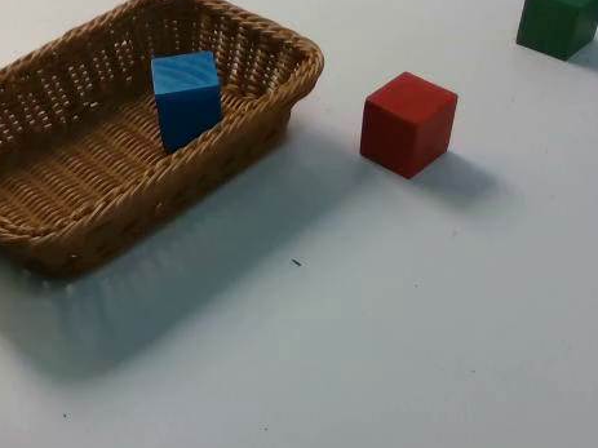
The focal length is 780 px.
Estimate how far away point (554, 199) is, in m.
0.576
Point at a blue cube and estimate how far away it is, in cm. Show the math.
Position in the image: (187, 100)
Edge pixels: (156, 106), (220, 96)
Size in the image = √((220 − 156)² + (106 − 96)²) = 65 px
Real size ≈ 4.9 cm
Depth = focal length × real size / size in the image = 780 × 4.9 / 65 = 58.8 cm
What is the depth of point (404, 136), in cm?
58.3
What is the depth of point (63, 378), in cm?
49.9
